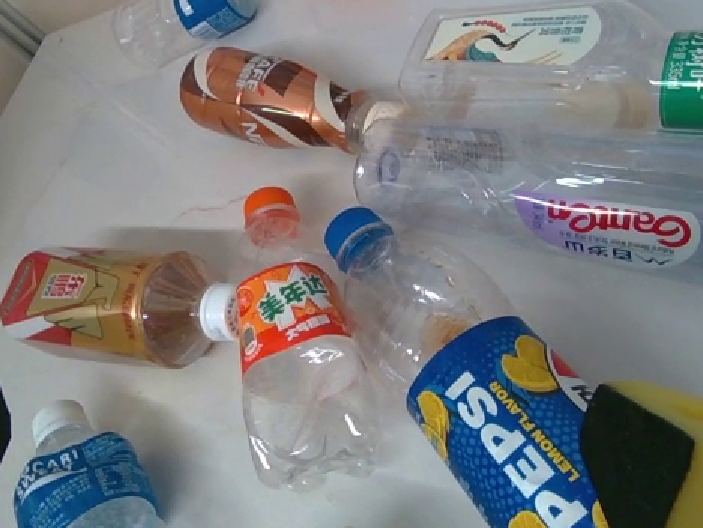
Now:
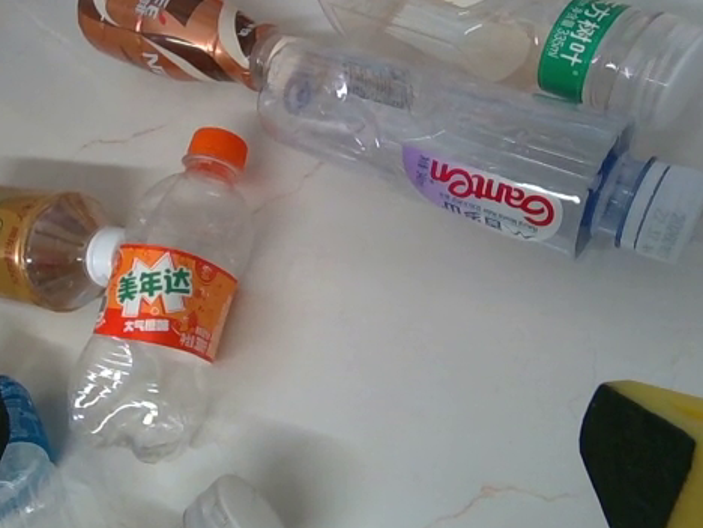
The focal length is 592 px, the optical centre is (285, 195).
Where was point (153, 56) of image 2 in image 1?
[252, 125]
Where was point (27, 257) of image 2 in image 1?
[143, 313]
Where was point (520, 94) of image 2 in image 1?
[632, 132]
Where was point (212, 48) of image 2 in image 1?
[309, 115]
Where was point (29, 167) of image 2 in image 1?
[129, 236]
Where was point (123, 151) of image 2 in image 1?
[221, 216]
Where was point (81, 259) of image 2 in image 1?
[194, 314]
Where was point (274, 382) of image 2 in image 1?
[388, 434]
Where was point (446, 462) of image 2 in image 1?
hidden
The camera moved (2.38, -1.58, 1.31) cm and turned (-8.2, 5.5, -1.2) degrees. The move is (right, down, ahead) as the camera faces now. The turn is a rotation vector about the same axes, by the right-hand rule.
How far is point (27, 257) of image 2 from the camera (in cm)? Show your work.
In image 1: (143, 313)
Lens distortion: small
Without the rotation = (143, 313) rotated by (8.2, -5.5, 1.2) degrees = (83, 225)
Parallax in x = 83 - 27 = 56 px
Pixels from centre = 83 - 285 = -202 px
Depth = (focal length × move right - pixels from centre × move ahead) / parallax = (592 × 2.38 - (-202) × 1.31) / 56 = (1408.96 - (-264.62)) / 56 = 1673.58 / 56 = 29.9 cm
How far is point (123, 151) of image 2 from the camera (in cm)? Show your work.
In image 1: (221, 216)
Lens distortion: small
Without the rotation = (221, 216) rotated by (8.2, -5.5, 1.2) degrees = (163, 129)
Parallax in x = 163 - 123 = 40 px
Pixels from centre = 163 - 285 = -122 px
Depth = (focal length × move right - pixels from centre × move ahead) / parallax = (592 × 2.38 - (-122) × 1.31) / 40 = (1408.96 - (-159.82)) / 40 = 1568.78 / 40 = 39.2 cm
